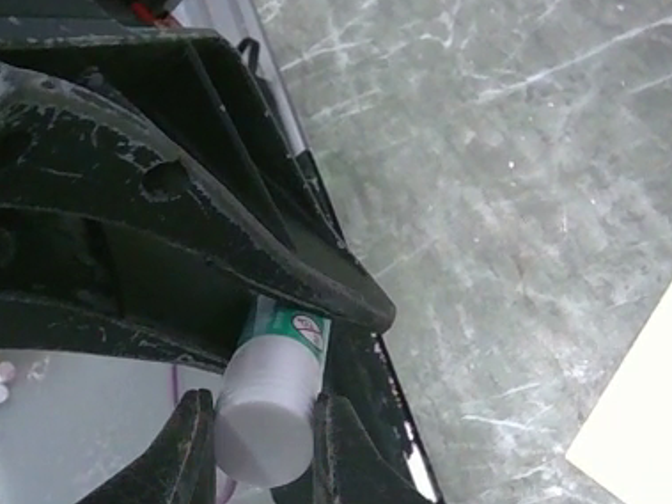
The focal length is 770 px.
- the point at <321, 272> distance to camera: 6.6 inches
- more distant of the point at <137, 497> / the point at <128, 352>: the point at <128, 352>
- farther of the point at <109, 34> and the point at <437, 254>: the point at <437, 254>
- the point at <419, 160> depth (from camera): 18.6 inches
